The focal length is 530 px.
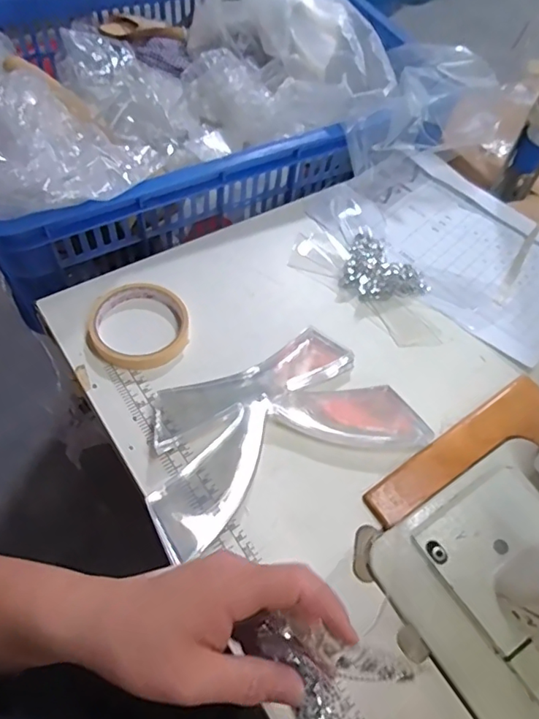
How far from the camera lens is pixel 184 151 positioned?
62.7 cm

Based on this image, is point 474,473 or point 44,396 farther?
point 44,396

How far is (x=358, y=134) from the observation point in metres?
0.611

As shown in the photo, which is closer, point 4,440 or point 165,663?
point 165,663

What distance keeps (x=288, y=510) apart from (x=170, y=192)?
1.114 feet

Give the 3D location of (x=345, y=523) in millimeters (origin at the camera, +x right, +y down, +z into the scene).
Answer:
(60, 130, 420)

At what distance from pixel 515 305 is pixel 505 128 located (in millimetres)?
304

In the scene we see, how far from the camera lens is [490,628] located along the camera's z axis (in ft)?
1.229

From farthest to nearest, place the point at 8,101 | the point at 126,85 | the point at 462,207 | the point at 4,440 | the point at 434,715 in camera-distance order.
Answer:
1. the point at 4,440
2. the point at 462,207
3. the point at 126,85
4. the point at 8,101
5. the point at 434,715

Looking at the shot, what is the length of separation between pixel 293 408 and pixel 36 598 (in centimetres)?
24.0

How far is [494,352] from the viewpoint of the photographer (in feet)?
1.731

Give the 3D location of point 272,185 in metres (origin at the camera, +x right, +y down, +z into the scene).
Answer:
(0.004, -0.207, 0.632)

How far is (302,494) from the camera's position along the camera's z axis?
0.429 m

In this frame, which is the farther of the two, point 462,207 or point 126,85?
point 462,207

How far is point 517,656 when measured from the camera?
36.7cm

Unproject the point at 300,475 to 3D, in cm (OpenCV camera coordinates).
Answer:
(2.6, 9.6, 43.8)

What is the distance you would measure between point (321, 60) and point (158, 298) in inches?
16.77

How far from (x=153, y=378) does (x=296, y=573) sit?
0.845 ft

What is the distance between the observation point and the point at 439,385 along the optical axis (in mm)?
503

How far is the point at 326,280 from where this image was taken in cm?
55.1

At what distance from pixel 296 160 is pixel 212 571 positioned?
474 millimetres

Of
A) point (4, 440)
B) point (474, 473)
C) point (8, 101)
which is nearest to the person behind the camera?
point (474, 473)

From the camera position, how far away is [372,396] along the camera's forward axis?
479 mm
